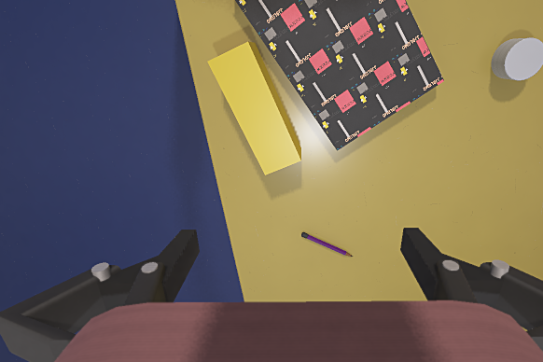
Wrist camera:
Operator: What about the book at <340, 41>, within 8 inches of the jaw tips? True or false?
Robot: false
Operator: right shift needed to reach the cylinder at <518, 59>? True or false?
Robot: true
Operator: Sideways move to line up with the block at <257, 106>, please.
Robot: 4.9 centimeters to the left
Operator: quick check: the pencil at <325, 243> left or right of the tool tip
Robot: right
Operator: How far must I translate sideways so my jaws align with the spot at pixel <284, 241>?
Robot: 2.4 centimeters to the left
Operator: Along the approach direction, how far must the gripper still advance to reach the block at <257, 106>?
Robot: 26.5 centimeters
